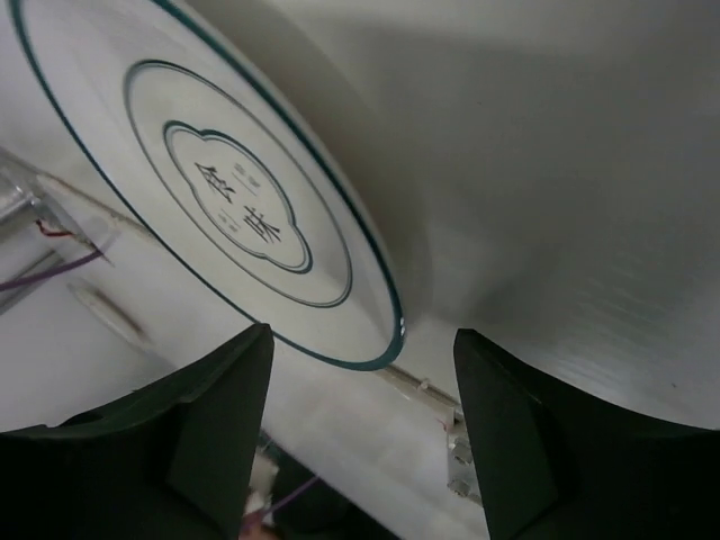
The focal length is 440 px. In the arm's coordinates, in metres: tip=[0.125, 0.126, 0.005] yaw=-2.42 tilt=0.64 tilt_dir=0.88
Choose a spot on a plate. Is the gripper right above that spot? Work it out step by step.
Plate: pixel (214, 162)
Going straight down, the gripper lands at: (400, 290)
Offset right in the picture ≈ -0.083 m
Offset up in the picture ≈ 0.021 m
Picture right, in the arm's axes = (cos(yaw), sin(yaw)) = (cos(-2.42), sin(-2.42)) = (-0.751, -0.661)
Picture up, in the arm's axes = (-sin(yaw), cos(yaw)) = (0.661, -0.751)
Move = offset right * picture right + offset up * picture up = -0.083 * (-0.751, -0.661) + 0.021 * (0.661, -0.751) = (0.076, 0.039) m
Target = tip + move = (0.125, 0.126) + (0.076, 0.039) = (0.201, 0.165) m
Distance to move = sqrt(0.076^2 + 0.039^2) = 0.085 m
Lined up (within 0.02 m)? 0.085 >= 0.02, so no
